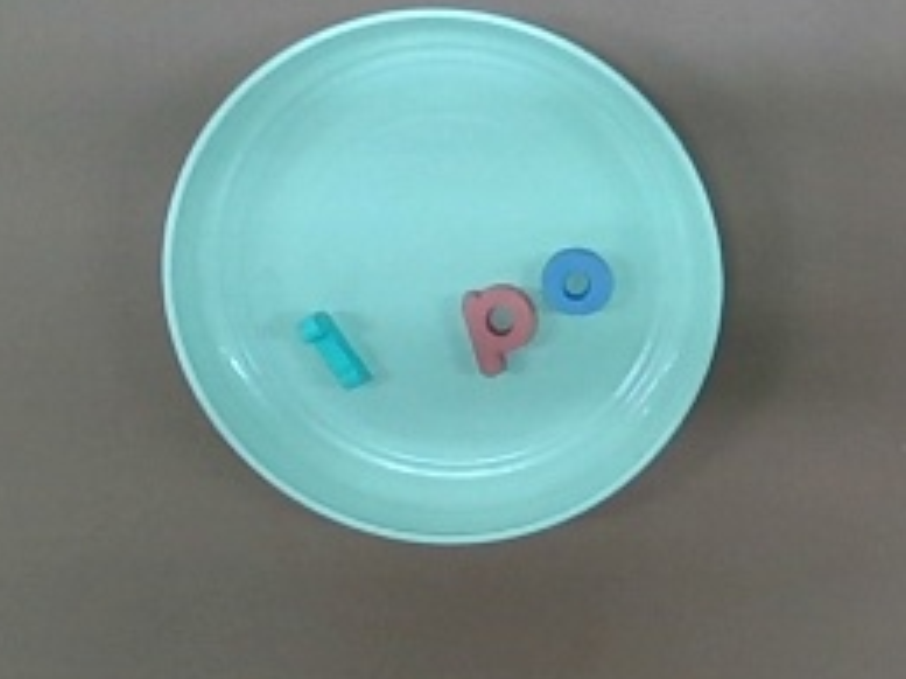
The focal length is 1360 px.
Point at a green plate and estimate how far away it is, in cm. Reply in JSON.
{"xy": [411, 155], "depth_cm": 49.2}
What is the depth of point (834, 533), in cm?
53.7
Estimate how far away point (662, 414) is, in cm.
50.1
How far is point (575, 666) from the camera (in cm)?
54.8
